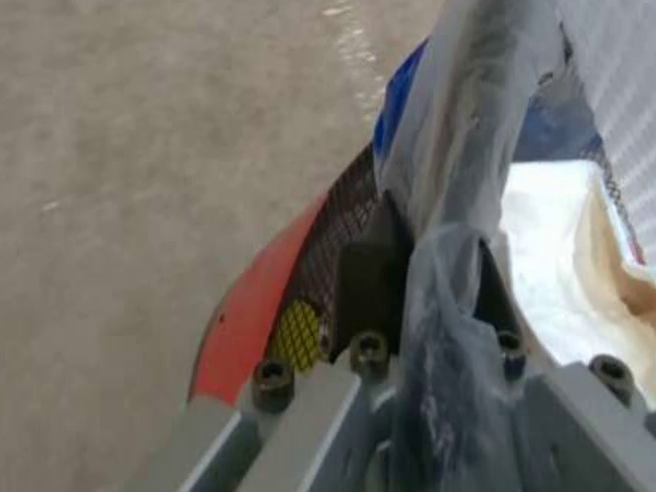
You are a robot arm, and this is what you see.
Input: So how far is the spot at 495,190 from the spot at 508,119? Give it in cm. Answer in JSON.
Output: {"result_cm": 1.4}
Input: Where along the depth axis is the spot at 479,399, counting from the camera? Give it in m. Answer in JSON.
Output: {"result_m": 0.087}
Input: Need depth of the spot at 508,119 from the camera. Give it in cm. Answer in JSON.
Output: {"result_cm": 11.0}
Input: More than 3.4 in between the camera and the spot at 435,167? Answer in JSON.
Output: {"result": true}
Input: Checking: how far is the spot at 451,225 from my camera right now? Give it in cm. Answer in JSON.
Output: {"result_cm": 10.3}
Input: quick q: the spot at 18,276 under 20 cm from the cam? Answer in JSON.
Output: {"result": false}
